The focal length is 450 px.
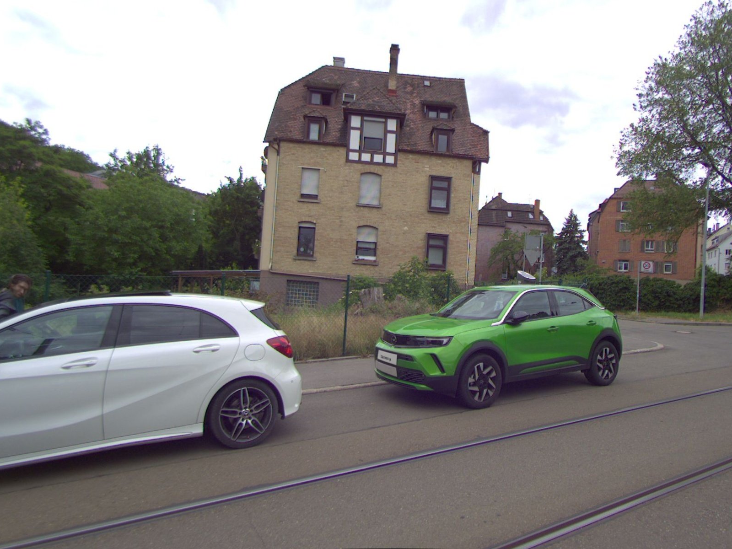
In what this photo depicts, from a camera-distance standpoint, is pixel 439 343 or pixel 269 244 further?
pixel 269 244

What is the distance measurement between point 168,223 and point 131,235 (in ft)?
10.8

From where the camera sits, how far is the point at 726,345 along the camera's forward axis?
421 inches

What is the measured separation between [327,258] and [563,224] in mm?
46576

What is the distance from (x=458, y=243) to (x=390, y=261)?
160 inches

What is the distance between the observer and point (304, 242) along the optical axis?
3082cm

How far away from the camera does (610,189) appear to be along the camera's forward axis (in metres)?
69.1

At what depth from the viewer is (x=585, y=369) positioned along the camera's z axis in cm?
672

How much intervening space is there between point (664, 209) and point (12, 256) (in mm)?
46809

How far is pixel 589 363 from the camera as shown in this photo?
6663 millimetres

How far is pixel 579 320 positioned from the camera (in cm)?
655

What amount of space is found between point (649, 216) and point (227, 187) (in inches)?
1741

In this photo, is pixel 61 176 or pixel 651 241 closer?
pixel 61 176

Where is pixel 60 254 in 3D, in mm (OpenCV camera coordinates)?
(-32026, -2019, 49690)

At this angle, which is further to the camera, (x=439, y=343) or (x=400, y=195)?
(x=400, y=195)

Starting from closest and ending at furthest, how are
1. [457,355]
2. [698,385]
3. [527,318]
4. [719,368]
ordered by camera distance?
[457,355], [527,318], [698,385], [719,368]

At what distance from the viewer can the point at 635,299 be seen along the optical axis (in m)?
28.7

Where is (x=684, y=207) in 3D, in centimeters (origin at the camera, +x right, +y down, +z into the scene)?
(1928, -387, 2611)

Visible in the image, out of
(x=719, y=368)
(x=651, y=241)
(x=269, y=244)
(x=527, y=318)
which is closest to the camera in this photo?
(x=527, y=318)

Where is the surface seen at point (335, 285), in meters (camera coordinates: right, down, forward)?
(-1.70, 0.58, 25.45)

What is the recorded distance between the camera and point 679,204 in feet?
86.5

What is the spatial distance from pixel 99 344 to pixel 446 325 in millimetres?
3616

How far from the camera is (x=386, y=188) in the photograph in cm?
2571
